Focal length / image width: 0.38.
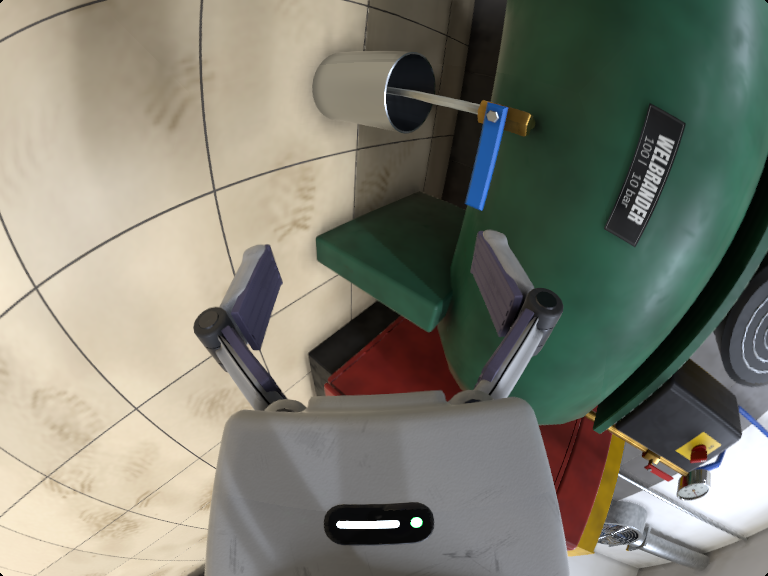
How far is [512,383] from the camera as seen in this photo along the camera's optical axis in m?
0.079

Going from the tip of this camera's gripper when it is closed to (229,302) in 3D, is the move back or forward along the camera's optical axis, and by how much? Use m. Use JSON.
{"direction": "back", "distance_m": 0.037}

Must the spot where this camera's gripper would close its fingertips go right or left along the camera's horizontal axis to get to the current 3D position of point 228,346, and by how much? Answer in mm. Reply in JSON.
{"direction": "left", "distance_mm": 47}

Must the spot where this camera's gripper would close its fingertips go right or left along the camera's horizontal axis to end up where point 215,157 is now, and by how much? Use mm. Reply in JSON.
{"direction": "left", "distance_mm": 211}

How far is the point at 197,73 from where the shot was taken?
0.216 m

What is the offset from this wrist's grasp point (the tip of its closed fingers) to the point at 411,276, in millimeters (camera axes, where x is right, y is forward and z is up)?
(48, 324, 3)

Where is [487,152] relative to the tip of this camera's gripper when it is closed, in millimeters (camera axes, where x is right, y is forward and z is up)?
(85, 62, 90)

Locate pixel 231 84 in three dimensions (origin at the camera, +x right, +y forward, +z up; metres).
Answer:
(-0.188, 0.258, 0.251)

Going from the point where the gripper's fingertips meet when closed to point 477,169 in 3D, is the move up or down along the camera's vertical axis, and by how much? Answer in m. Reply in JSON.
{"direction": "up", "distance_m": 0.080}

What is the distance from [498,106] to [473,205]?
8.6 centimetres

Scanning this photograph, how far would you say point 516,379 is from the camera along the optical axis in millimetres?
80

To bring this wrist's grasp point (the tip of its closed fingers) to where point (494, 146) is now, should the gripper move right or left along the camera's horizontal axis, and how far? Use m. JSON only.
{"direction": "right", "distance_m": 0.089}

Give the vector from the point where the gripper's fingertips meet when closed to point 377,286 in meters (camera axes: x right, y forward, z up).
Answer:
(-0.006, 0.339, -0.013)

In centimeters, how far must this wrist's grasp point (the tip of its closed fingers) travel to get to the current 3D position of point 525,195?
20.5

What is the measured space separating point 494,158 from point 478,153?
14mm

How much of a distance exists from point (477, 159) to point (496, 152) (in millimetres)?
17

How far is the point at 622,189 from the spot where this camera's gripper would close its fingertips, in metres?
0.215

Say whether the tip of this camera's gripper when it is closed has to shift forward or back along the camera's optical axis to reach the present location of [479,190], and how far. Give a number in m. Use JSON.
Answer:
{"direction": "forward", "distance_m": 0.083}

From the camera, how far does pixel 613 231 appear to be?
192 millimetres

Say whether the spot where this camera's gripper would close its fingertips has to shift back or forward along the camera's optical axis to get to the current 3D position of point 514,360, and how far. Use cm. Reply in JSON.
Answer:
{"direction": "back", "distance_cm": 5.8}
